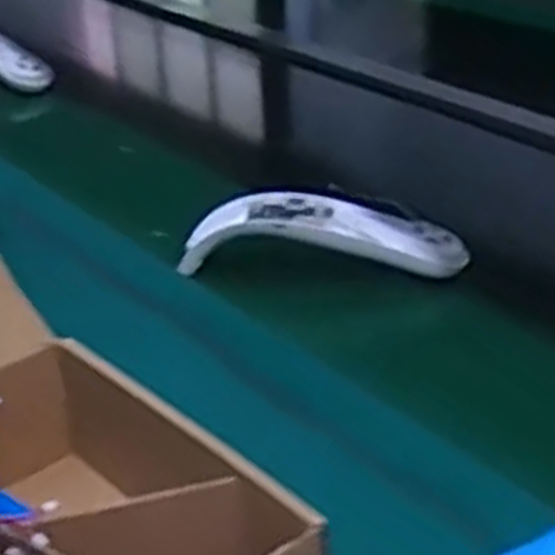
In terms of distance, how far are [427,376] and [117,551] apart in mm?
411

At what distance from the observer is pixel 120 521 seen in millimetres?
431

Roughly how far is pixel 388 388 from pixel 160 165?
300mm

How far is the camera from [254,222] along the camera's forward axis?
741 mm

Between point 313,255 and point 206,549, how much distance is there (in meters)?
0.346

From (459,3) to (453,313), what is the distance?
0.987 m

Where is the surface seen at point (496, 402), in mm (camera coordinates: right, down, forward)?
(165, 95, 809)

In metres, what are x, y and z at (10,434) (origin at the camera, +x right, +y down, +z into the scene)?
(-0.135, 0.079, 0.552)

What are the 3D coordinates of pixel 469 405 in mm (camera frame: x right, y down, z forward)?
(145, 97, 809)

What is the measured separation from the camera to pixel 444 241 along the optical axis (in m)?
0.753

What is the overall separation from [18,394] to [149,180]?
0.425 meters

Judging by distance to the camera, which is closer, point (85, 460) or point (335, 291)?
point (85, 460)

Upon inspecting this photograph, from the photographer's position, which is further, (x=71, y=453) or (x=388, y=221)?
(x=388, y=221)

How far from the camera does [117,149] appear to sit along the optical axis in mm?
982

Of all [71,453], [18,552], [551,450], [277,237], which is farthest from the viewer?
[551,450]

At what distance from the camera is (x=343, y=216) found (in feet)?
2.470

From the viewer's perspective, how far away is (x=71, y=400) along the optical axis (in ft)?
1.845

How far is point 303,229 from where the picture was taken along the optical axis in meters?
0.737

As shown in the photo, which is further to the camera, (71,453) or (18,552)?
(71,453)

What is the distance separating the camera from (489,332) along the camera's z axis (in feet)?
2.588

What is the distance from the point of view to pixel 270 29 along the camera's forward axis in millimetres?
1994

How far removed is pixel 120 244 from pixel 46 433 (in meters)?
0.172

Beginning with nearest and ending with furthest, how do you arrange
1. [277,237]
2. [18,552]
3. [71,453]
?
[18,552], [71,453], [277,237]
